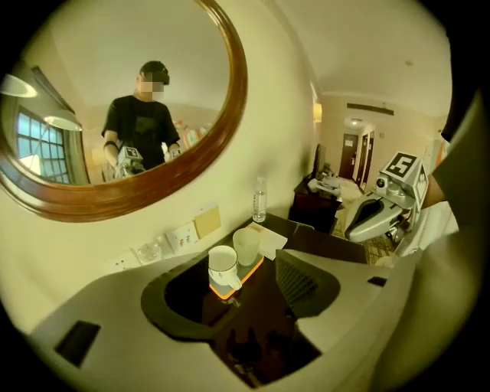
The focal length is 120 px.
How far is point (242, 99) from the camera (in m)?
0.344
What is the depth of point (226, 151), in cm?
38.1
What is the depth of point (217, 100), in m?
0.294
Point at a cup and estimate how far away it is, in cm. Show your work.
Location: (246, 239)
Endpoints: (246, 228), (246, 266)
Size in the image = 266 - 228 = 38 px
Real size ≈ 11.4 cm
Depth = focal length × real size / size in the image = 120 × 11.4 / 38 = 36.0 cm
